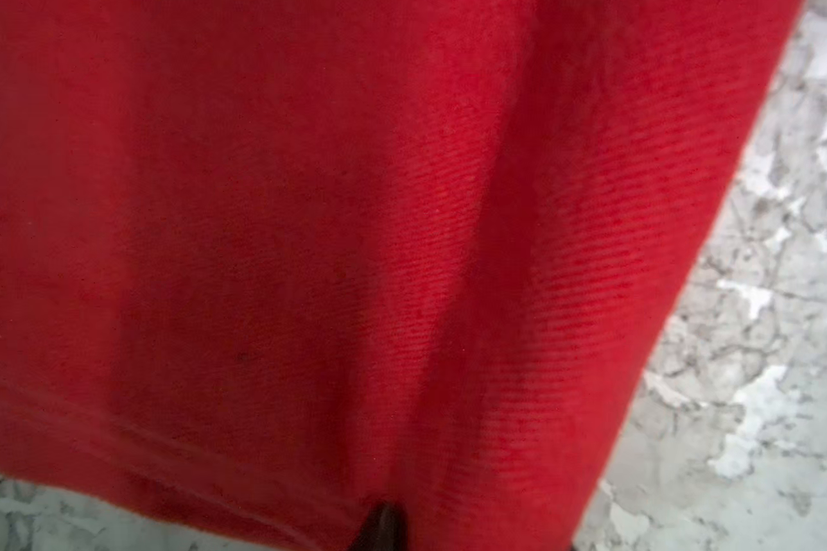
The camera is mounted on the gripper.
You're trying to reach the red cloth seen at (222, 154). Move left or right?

Confirmed: left.

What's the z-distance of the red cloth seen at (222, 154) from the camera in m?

The red cloth seen at (222, 154) sits about 0.092 m away.

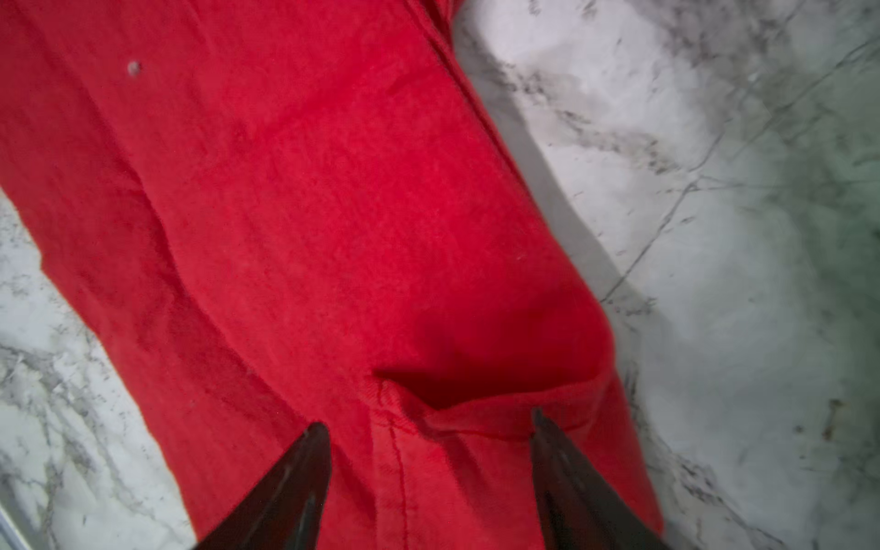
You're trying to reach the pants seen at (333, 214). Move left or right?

Confirmed: left.

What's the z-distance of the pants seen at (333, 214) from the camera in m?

The pants seen at (333, 214) sits about 0.132 m away.

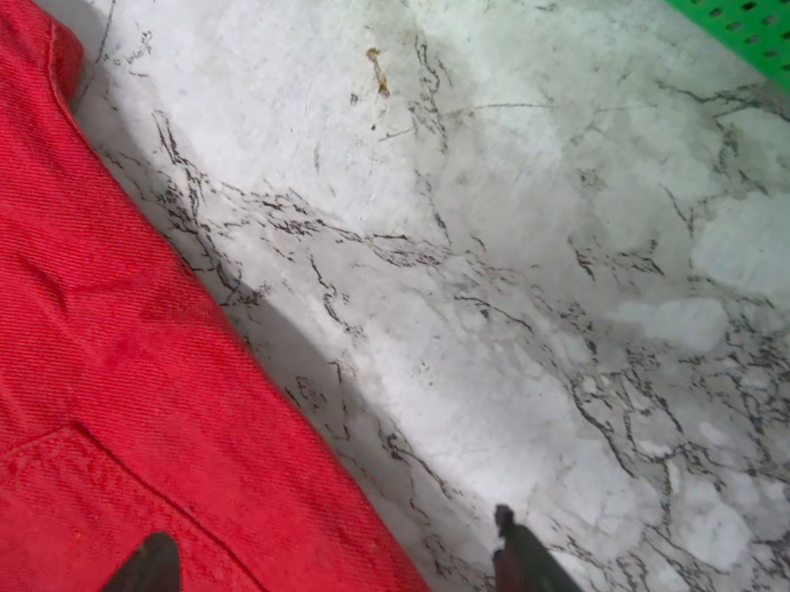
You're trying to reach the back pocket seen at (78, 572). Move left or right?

Confirmed: left.

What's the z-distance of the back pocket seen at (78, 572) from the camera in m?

The back pocket seen at (78, 572) sits about 0.176 m away.

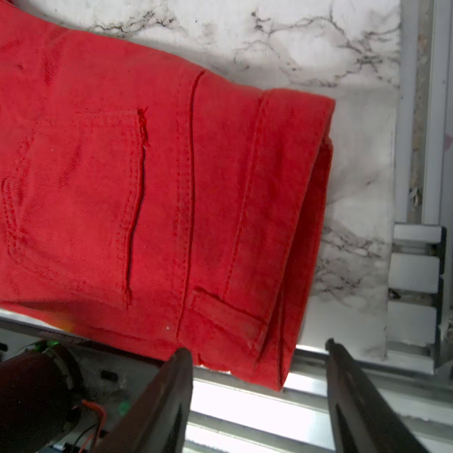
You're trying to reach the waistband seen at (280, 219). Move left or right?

Confirmed: right.

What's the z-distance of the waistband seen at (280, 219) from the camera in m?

The waistband seen at (280, 219) sits about 0.137 m away.

